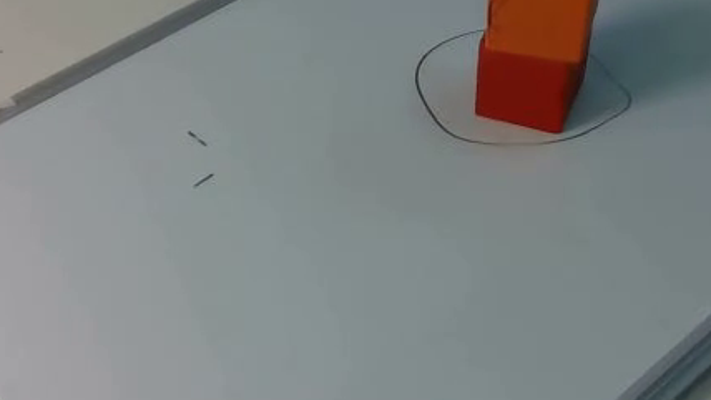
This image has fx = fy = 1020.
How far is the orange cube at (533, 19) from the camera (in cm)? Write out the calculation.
True size: about 5.1 cm
Endpoints: (488, 12), (590, 29)
Size in the image = sqrt((590 - 488)^2 + (29 - 12)^2) = 103 px
Distance from the camera = focal length * true size / size in the image = 1020 * 5.1 / 103 = 50.5 cm
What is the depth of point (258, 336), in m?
0.486
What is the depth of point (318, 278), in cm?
50.8
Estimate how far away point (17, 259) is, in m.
0.527
